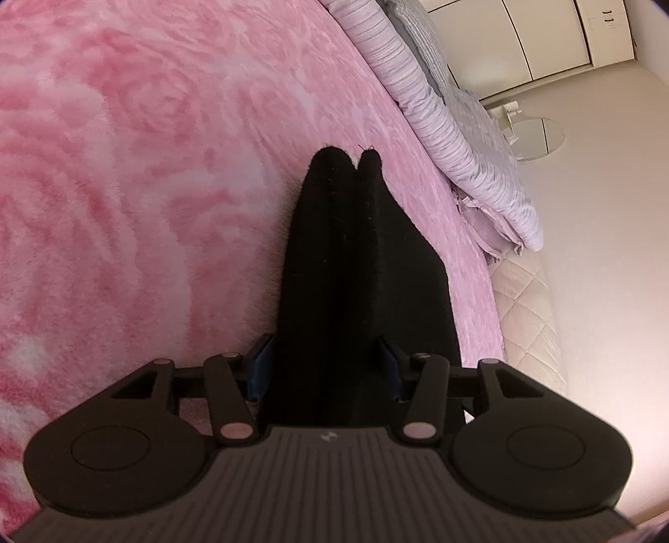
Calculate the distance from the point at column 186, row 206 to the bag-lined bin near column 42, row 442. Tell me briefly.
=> I'd need a view that shows the bag-lined bin, and this one doesn't.
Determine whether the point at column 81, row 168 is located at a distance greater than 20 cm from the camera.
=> no
